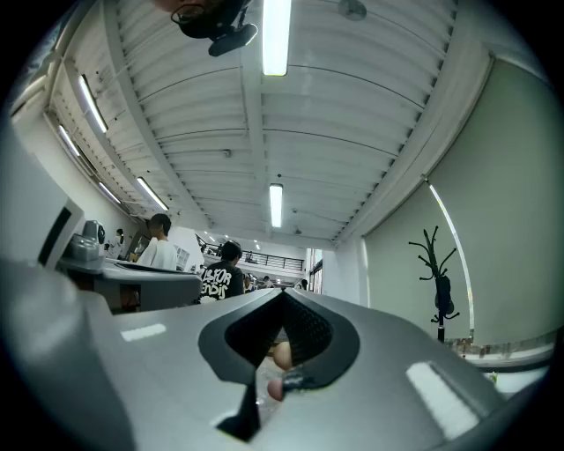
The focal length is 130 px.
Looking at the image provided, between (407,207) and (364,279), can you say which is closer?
(407,207)

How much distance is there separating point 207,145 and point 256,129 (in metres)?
0.88

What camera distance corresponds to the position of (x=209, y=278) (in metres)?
1.01

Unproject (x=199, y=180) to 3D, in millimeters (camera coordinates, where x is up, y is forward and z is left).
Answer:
(801, 2242, 1622)

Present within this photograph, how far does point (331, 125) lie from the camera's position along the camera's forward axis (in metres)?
1.25

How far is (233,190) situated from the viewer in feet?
7.89

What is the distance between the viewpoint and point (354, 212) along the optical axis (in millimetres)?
2488

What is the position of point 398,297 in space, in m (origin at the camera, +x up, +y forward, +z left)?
(-1.036, 1.346, -1.567)

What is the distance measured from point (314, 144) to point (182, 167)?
7.451 ft

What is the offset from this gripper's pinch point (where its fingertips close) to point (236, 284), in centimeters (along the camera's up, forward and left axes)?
(-48.1, 94.2, 40.3)

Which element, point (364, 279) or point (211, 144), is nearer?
point (211, 144)

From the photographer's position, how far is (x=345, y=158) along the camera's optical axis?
5.134 ft

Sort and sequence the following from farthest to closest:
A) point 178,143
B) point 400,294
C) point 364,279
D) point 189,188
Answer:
1. point 189,188
2. point 364,279
3. point 178,143
4. point 400,294

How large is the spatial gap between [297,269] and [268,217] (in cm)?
370.0

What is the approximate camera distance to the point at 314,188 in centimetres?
213.0

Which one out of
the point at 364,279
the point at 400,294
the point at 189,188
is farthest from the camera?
the point at 189,188

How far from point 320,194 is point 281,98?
1.52 m

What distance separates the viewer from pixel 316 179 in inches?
76.57

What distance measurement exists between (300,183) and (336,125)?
100.0 cm

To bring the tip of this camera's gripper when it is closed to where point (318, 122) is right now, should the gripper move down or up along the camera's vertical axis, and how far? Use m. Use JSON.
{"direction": "up", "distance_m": 1.147}

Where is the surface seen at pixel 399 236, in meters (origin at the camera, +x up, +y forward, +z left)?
(-0.213, 1.579, -1.673)

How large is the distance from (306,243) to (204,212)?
2.90 meters

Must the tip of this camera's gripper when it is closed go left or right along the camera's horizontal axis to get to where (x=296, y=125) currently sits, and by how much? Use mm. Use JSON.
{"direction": "right", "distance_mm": 144}

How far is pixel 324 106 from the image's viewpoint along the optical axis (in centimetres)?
108.1

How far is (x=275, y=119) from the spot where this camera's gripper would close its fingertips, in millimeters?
1681

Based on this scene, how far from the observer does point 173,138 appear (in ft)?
4.87
